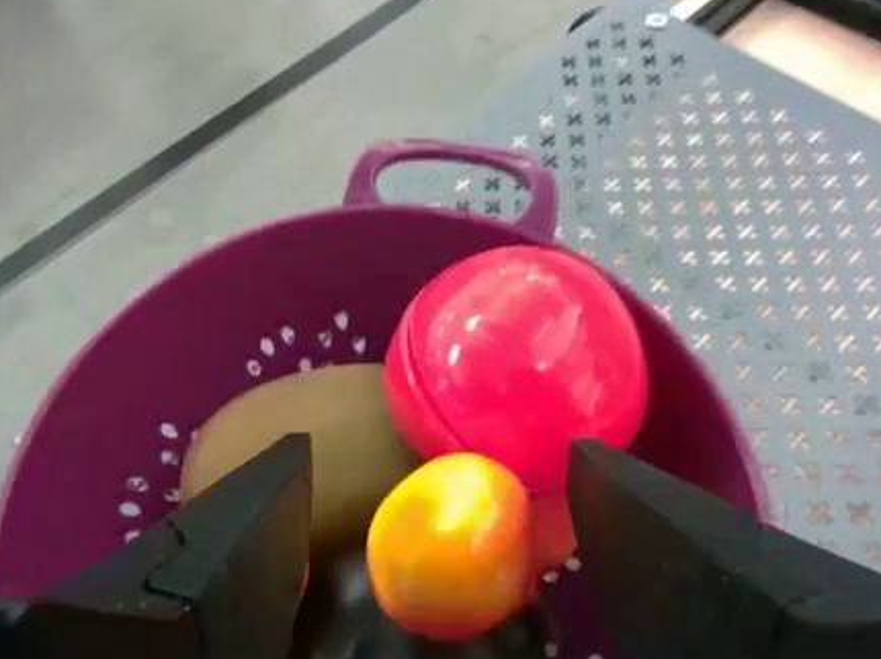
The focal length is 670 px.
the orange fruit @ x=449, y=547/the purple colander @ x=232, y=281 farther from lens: the purple colander
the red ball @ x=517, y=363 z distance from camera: 4.9 inches
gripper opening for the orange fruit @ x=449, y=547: 1.1 inches
